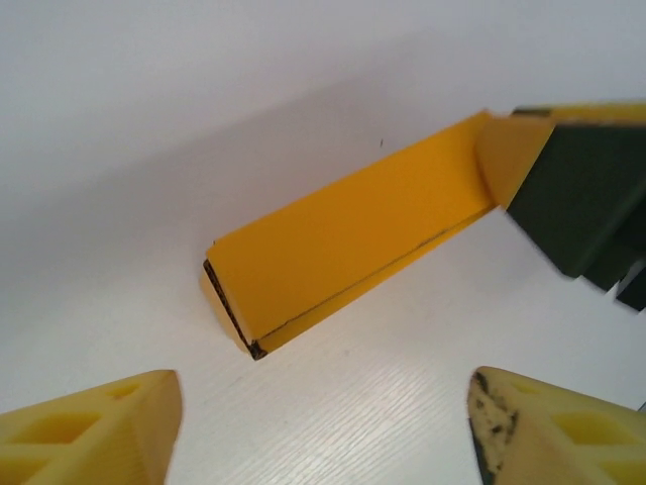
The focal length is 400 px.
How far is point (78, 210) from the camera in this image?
0.22m

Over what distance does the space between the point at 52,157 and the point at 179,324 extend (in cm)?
11.7

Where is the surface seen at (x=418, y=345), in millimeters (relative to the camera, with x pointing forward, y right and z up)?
(271, 68, -70)

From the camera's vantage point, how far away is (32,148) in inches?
8.54

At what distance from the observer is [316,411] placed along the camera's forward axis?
0.796 feet

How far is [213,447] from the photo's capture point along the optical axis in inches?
8.74

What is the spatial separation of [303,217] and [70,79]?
0.18 m

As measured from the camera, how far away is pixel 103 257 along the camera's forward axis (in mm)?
220

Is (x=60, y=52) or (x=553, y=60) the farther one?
(x=553, y=60)

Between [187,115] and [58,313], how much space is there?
0.444 feet

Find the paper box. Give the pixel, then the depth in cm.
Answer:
(343,243), 15.6 cm

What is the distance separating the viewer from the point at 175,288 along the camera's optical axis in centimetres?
22.9

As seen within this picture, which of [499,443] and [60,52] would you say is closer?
[499,443]

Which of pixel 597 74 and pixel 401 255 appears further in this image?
pixel 597 74

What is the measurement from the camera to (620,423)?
66mm

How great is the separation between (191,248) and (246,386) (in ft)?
0.29

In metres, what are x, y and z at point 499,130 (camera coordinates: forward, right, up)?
(0.171, 0.078, 0.049)

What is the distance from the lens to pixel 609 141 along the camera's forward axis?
0.13m
